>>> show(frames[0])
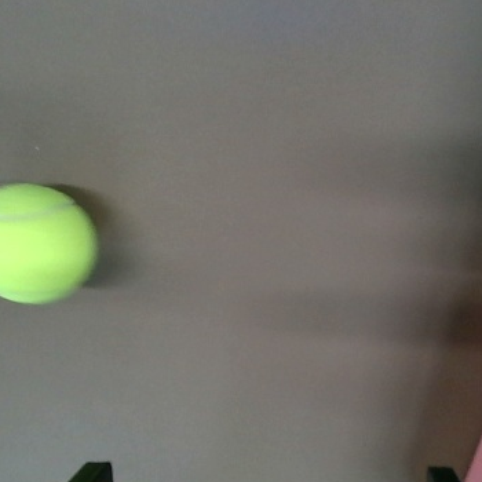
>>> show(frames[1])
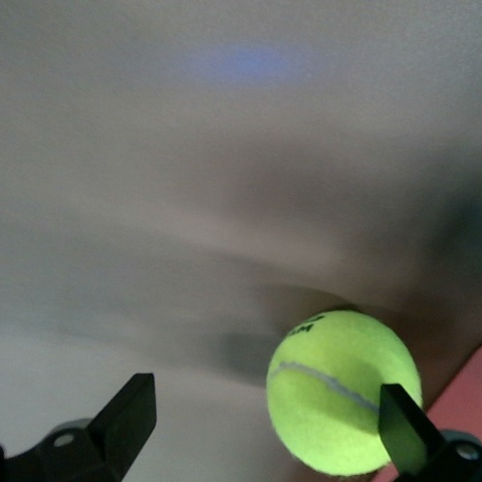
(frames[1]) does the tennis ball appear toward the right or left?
right
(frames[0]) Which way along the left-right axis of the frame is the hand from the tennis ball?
right
